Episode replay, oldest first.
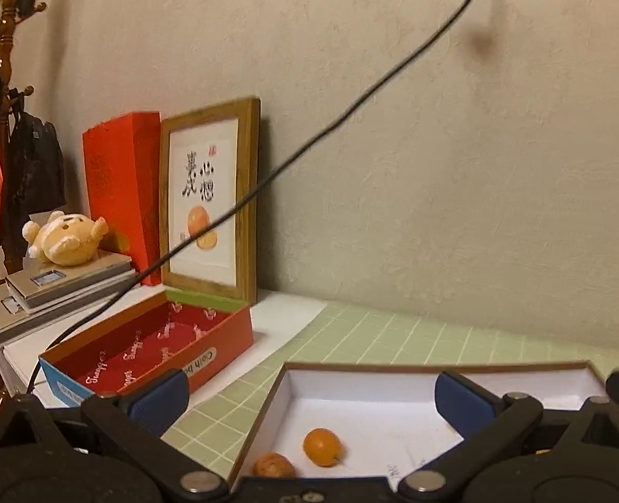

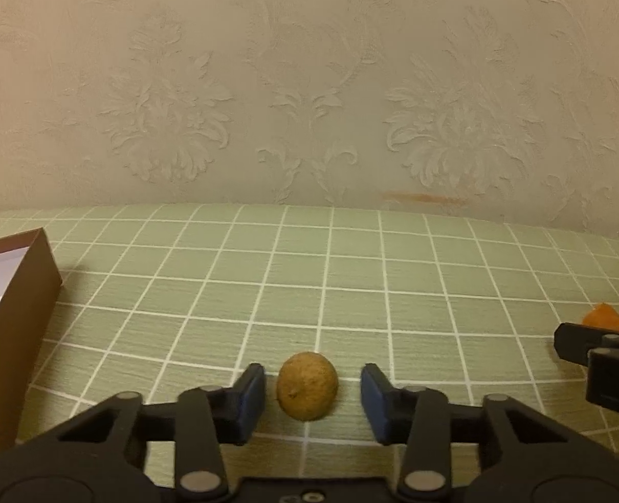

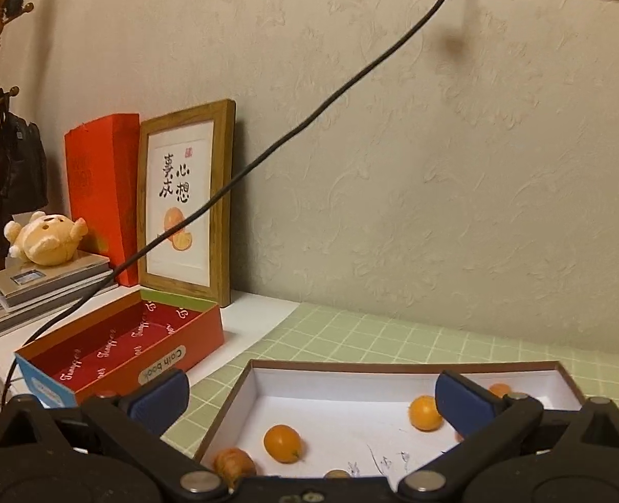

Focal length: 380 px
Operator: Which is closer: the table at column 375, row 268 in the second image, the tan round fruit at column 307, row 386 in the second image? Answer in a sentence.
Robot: From the camera's viewpoint, the closer of the table at column 375, row 268 in the second image and the tan round fruit at column 307, row 386 in the second image is the tan round fruit.
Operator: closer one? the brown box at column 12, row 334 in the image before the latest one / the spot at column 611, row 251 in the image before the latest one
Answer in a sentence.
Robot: Between the brown box at column 12, row 334 in the image before the latest one and the spot at column 611, row 251 in the image before the latest one, the one closer to the camera is the brown box at column 12, row 334 in the image before the latest one.
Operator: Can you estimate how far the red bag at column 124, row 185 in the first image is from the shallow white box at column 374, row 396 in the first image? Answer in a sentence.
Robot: The shallow white box at column 374, row 396 in the first image and the red bag at column 124, row 185 in the first image sit about 0.652 metres from each other.
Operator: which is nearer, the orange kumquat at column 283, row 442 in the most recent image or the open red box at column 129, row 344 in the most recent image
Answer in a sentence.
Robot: When the orange kumquat at column 283, row 442 in the most recent image and the open red box at column 129, row 344 in the most recent image are compared by distance to the camera, the closer is the orange kumquat.
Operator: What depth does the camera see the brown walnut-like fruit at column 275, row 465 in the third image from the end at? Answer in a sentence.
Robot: The brown walnut-like fruit at column 275, row 465 in the third image from the end appears at a camera distance of 0.260 metres.
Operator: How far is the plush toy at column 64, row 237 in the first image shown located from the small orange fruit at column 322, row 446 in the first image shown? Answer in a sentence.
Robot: The segment joining the plush toy at column 64, row 237 in the first image shown and the small orange fruit at column 322, row 446 in the first image shown has a length of 0.692 metres.
